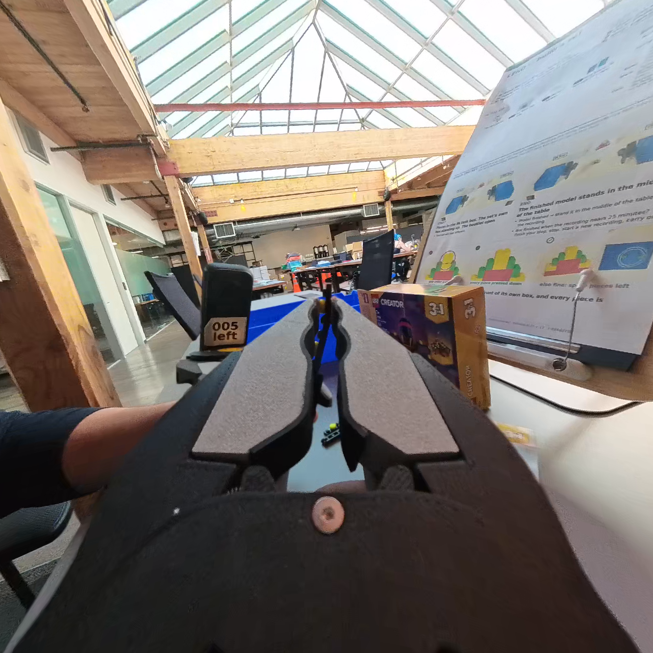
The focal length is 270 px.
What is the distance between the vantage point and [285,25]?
478.5cm

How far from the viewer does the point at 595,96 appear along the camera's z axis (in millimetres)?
299

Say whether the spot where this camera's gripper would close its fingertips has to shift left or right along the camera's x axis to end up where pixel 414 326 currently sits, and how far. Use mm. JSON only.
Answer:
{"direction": "right", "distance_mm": 107}

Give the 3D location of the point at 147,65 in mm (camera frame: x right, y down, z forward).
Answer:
(-2642, -3856, 4042)

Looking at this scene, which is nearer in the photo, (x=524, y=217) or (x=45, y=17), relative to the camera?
(x=524, y=217)

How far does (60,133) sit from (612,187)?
5874mm

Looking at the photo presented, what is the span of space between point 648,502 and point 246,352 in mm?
287

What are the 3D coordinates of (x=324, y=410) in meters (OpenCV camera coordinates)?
(-0.003, 0.114, 0.371)

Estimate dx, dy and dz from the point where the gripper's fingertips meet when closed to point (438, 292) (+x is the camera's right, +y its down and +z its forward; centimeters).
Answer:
(12.1, -2.2, 14.3)

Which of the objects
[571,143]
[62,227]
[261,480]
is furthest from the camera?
[62,227]

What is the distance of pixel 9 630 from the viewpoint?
83.1 centimetres

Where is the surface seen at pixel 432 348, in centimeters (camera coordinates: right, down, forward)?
(12.2, 2.5, 31.4)

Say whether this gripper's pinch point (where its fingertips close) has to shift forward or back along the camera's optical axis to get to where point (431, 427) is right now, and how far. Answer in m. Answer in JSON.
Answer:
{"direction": "back", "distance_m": 0.082}

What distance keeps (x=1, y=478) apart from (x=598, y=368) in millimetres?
546

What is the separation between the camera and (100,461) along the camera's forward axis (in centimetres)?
28.3

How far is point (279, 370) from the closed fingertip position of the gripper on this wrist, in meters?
0.072

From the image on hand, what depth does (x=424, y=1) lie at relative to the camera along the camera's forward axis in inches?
173.93

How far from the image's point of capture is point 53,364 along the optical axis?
0.882m

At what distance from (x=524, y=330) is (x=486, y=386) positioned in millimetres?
72

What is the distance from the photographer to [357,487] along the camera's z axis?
0.238 metres

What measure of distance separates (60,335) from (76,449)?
2.779 feet

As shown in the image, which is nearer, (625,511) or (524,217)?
(625,511)

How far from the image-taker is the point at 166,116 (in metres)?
4.824

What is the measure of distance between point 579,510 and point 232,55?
6.845 metres

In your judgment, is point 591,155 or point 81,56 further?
point 81,56

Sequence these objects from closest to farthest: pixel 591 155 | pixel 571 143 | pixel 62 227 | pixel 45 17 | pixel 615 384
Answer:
pixel 615 384, pixel 591 155, pixel 571 143, pixel 45 17, pixel 62 227

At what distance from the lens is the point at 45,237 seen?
89.9 centimetres
